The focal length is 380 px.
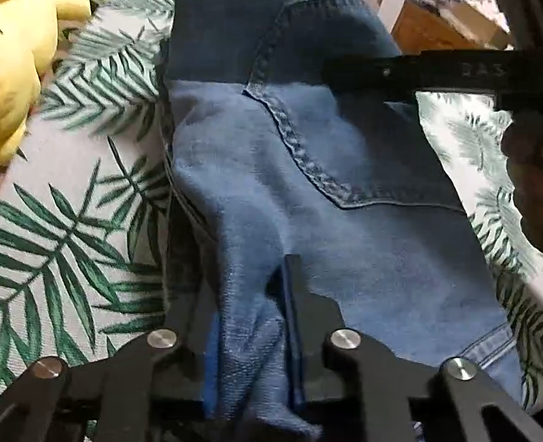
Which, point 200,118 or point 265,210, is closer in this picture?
point 265,210

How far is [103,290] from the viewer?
0.434 feet

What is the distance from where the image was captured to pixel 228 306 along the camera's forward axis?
9.6 centimetres

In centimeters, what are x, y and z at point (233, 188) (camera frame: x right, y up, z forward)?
(-1.3, 1.1, 12.6)

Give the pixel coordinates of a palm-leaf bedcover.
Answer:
(62,242)

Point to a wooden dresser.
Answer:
(436,27)

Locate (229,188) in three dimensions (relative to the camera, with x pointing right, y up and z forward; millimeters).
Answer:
(-14, 11, 126)

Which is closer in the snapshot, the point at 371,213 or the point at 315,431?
the point at 315,431

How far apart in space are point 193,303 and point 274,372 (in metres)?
0.03

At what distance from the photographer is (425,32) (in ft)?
5.98

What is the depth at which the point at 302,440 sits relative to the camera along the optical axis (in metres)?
0.07

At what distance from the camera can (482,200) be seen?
0.28m

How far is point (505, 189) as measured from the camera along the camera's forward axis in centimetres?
31.1

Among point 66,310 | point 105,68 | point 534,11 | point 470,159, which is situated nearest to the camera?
point 66,310

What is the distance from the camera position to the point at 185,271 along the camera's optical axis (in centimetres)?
14.1

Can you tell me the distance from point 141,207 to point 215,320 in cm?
9.3

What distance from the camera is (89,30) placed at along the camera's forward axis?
0.27m

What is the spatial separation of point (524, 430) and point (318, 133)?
139 millimetres

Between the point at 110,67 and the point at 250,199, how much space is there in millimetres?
185
